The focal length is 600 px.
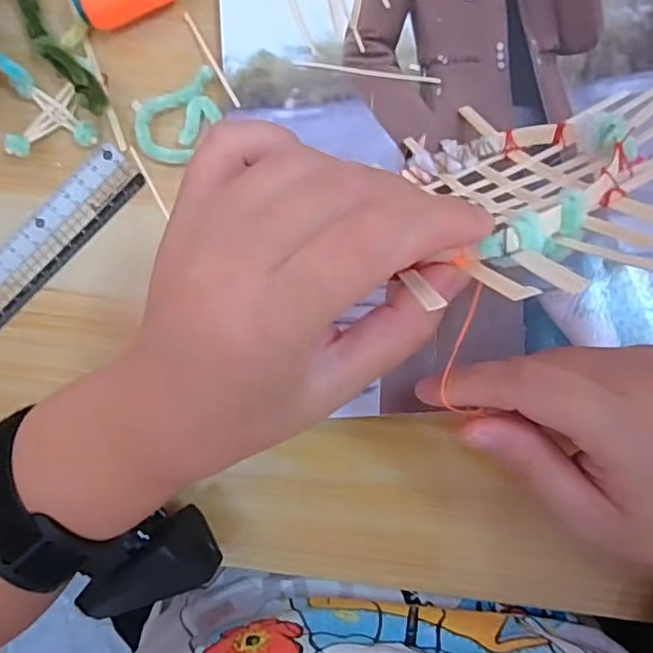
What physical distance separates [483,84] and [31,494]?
0.911 ft

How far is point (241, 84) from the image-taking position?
31.0cm

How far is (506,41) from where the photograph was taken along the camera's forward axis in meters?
0.312

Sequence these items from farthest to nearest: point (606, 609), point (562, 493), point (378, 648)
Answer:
point (606, 609) > point (378, 648) > point (562, 493)

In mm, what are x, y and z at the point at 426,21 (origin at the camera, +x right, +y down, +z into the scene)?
(49, -149, 313)

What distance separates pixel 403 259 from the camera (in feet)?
0.536

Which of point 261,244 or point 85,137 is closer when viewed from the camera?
point 261,244

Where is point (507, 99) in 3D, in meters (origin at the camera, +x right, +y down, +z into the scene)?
(0.088, -0.110, 0.310)

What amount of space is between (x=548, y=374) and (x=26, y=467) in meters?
0.195

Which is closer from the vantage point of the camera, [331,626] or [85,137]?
[331,626]

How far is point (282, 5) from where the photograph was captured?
0.314 m

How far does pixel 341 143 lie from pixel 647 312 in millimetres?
171

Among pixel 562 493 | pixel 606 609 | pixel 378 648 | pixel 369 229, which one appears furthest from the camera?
pixel 606 609

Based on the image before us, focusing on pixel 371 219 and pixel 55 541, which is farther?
pixel 55 541

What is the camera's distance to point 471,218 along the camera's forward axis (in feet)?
0.577

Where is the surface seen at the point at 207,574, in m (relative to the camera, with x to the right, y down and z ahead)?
(-0.054, 0.114, 0.266)

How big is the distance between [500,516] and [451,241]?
191 mm

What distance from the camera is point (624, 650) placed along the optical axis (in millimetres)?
282

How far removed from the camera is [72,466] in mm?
223

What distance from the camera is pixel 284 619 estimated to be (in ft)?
0.887

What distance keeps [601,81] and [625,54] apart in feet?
0.054

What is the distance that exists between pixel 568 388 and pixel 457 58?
0.616 ft

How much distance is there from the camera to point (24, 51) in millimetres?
319
